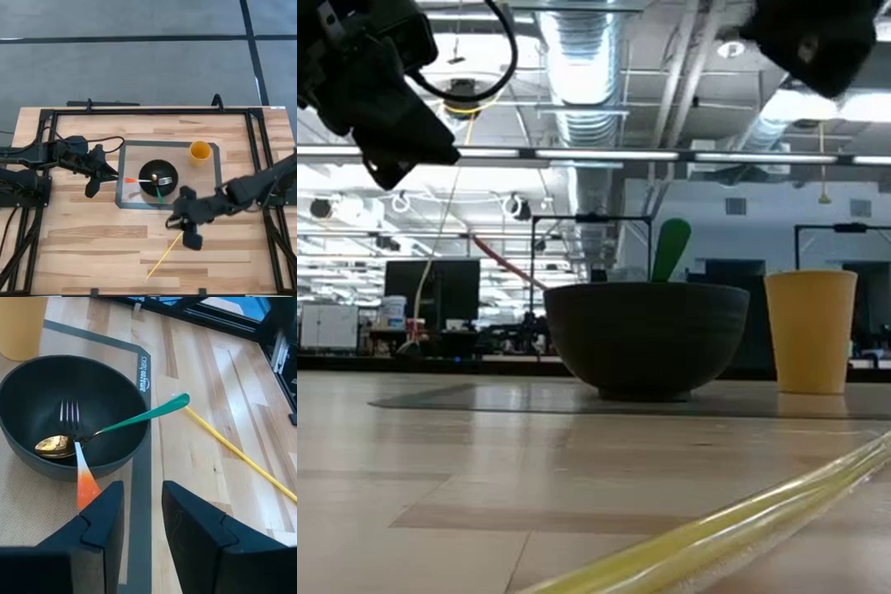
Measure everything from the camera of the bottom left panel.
| approach-axis distance from the fingertips to the fork near (71, 421) | 22 centimeters. |
| gripper tip distance to the spoon near (140, 417) | 18 centimeters. |
| lateral move to align with the fork near (71, 421) | Left 7 centimeters. |
